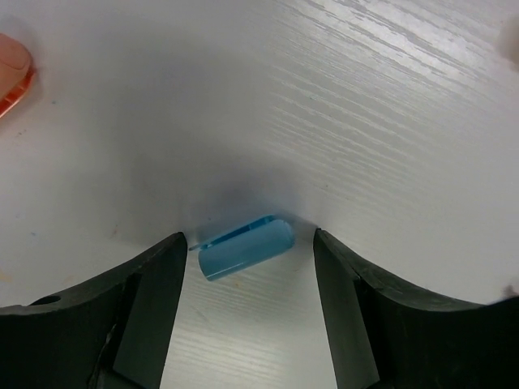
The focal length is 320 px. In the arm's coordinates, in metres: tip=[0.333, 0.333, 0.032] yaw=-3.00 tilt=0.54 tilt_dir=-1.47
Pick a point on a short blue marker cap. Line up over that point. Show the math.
Short blue marker cap: at (246, 245)
Where the gripper would land: (249, 238)
Gap right in the image ≈ -0.001 m
Gap up in the image ≈ 0.000 m
Image right, in the arm's axes = (cos(yaw), sin(yaw)) = (cos(-3.00), sin(-3.00)) = (-0.990, -0.141)
Image up, in the arm's axes = (-sin(yaw), cos(yaw)) = (0.141, -0.990)
Move = gap right * image right + gap up * image up = -0.001 * (-0.990, -0.141) + 0.000 * (0.141, -0.990) = (0.001, 0.000) m
Goal = tip + move = (0.333, 0.333) + (0.001, 0.000) = (0.334, 0.333) m
Length of the move = sqrt(0.001^2 + 0.000^2) = 0.001 m
Lined up before moving (within 0.02 m)? 0.001 < 0.02, so yes
